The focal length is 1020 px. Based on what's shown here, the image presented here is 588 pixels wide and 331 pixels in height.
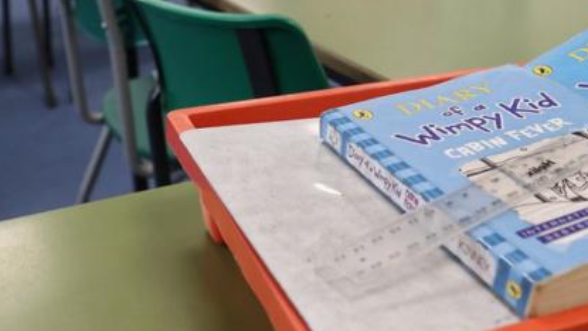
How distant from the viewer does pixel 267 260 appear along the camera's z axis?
22.2 inches

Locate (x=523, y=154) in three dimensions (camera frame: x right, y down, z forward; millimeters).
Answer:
(141, -6, 622)

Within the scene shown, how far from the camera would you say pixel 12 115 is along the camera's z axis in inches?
135

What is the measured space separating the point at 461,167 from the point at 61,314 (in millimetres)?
275

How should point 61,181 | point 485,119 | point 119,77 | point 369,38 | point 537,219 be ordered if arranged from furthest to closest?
1. point 61,181
2. point 119,77
3. point 369,38
4. point 485,119
5. point 537,219

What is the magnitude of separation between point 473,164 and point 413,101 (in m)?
0.12

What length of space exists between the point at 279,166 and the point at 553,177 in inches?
7.2

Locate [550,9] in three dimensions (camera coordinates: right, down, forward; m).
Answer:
(0.40, -0.24, 1.54)

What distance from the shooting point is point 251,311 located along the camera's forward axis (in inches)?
26.9

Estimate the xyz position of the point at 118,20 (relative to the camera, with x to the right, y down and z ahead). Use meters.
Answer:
(-0.31, -0.26, 1.83)

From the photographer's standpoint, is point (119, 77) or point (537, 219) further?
point (119, 77)

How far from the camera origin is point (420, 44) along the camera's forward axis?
4.52ft

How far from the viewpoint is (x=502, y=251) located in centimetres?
52

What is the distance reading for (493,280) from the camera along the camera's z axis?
522mm

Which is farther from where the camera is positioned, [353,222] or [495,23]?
[495,23]

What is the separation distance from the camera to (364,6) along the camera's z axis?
1.61 m

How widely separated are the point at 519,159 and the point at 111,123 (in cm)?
146

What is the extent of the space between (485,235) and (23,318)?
31cm

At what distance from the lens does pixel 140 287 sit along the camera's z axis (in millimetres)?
714

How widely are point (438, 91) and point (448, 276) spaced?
22 cm

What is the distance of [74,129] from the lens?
3283mm

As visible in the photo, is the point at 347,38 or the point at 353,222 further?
the point at 347,38

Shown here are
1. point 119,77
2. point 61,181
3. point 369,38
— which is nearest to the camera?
point 369,38
